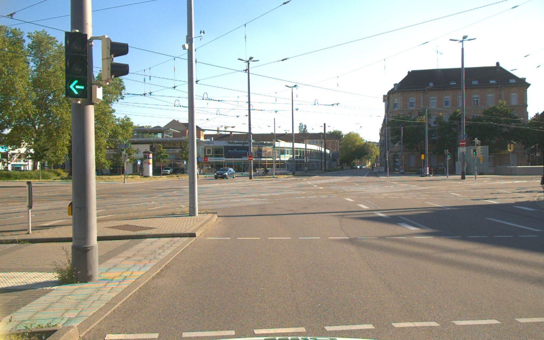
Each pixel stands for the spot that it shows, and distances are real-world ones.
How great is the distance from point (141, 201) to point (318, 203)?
26.4ft

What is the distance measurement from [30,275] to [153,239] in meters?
3.22

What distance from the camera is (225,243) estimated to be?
9399 millimetres

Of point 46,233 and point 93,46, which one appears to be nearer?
point 93,46

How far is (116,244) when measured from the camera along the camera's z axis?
9137 millimetres

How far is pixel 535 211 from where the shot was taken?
17302 millimetres

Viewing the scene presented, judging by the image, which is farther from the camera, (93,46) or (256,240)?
(256,240)

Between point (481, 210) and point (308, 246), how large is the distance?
10688 mm

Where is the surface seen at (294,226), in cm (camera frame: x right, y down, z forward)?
(50, 153, 1248)

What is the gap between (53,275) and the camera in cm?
663

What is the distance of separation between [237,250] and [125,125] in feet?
243

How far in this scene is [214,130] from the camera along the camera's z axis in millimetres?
55878

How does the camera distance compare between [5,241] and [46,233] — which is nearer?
[5,241]

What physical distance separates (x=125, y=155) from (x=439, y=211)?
5141cm

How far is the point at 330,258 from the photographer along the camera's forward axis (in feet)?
26.0

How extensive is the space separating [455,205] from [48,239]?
15640 millimetres

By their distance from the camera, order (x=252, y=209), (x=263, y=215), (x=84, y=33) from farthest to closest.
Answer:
(x=252, y=209) > (x=263, y=215) > (x=84, y=33)

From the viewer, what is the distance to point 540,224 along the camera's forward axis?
44.3 ft

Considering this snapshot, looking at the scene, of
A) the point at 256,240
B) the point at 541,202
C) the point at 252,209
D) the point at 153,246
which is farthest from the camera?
the point at 541,202

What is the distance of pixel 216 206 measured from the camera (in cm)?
1809

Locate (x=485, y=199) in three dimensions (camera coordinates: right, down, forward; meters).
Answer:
(10.32, 1.49, 22.57)

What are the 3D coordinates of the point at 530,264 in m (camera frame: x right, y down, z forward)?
(4.28, 1.56, 7.70)

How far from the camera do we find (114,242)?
9.58 m
